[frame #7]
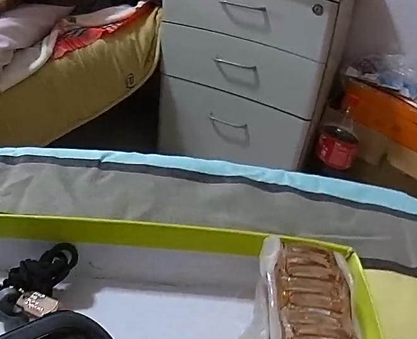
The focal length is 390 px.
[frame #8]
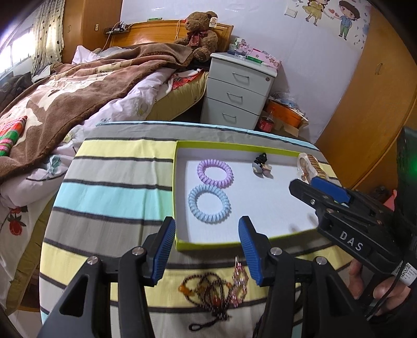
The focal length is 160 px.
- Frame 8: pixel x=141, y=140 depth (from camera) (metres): 0.264
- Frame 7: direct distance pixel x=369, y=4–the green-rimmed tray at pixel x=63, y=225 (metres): 1.187
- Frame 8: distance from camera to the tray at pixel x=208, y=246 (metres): 0.152
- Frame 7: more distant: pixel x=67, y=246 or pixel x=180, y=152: pixel x=180, y=152
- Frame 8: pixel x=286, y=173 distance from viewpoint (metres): 0.278
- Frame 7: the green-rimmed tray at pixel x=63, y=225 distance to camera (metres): 0.148
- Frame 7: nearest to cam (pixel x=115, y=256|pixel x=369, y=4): pixel x=115, y=256
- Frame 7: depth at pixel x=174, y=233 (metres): 0.154
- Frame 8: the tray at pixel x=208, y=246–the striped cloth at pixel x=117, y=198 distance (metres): 0.133
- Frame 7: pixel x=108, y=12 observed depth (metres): 0.877
